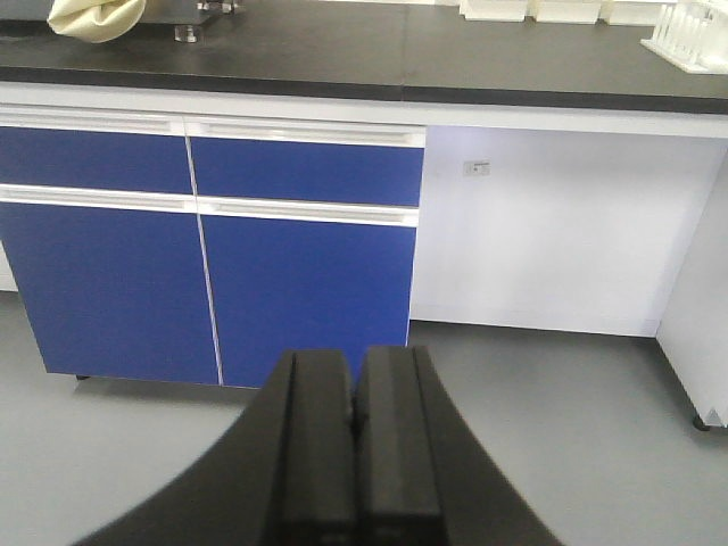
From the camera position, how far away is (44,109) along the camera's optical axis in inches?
36.21

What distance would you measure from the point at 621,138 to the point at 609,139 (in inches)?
1.00

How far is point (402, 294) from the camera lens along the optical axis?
1034 mm

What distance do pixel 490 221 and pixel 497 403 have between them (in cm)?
41.6

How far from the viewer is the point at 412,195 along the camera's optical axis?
93.1 cm

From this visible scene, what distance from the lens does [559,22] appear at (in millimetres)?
1242

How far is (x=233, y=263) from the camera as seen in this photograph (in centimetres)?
104.1

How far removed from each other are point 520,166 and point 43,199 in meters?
0.962

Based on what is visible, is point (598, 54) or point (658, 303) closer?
point (598, 54)

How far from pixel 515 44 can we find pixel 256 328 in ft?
2.430

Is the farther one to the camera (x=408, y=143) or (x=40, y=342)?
(x=40, y=342)

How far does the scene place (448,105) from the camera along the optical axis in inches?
32.86

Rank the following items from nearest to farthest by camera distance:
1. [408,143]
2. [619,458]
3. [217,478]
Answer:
[217,478] → [408,143] → [619,458]

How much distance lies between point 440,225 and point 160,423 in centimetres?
76.9

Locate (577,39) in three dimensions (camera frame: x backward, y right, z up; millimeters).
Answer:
(-1108, 446, 416)

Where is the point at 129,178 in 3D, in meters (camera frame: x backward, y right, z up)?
(-0.973, -0.385, 0.125)

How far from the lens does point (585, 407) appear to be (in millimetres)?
1247

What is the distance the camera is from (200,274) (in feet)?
3.479

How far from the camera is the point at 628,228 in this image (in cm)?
128.7

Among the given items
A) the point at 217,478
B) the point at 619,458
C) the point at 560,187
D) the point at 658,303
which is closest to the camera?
the point at 217,478

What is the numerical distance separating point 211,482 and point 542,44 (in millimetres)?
1145

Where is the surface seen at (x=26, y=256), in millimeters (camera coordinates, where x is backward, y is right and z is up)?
(-1083, -624, -13)
